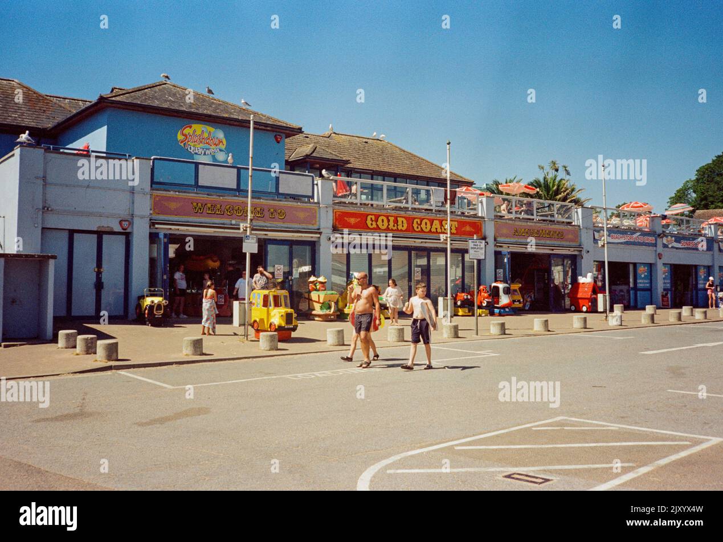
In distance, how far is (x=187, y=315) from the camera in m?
23.8

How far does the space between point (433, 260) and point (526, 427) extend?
22.6m

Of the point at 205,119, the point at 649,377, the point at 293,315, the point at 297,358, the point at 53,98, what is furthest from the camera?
the point at 53,98

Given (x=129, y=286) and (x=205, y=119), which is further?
(x=205, y=119)

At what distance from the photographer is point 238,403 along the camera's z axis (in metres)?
9.34

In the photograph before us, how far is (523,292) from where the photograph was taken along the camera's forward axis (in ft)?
115

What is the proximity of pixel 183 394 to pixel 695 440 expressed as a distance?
24.6ft

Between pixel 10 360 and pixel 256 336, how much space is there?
6.49 meters

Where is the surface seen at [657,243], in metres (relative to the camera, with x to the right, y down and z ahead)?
(19.97, -1.86, 41.23)

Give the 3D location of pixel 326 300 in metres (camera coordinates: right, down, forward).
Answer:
(-1.41, 1.17, 24.31)

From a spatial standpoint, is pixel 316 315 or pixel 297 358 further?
pixel 316 315

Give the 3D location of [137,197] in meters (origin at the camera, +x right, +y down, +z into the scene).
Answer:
(-7.96, -2.62, 21.68)

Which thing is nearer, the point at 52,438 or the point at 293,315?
the point at 52,438

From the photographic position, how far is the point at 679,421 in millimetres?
8104

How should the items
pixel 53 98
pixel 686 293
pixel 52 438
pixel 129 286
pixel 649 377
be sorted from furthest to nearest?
1. pixel 686 293
2. pixel 53 98
3. pixel 129 286
4. pixel 649 377
5. pixel 52 438

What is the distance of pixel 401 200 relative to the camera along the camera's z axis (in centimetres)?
2950

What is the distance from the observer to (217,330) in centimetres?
2012

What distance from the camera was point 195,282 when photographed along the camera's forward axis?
26.0 metres

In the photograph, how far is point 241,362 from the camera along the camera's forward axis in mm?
14389

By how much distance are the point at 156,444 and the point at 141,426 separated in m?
1.11

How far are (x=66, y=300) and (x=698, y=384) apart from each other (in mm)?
18714

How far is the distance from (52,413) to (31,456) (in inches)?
101

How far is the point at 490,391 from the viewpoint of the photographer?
10321mm
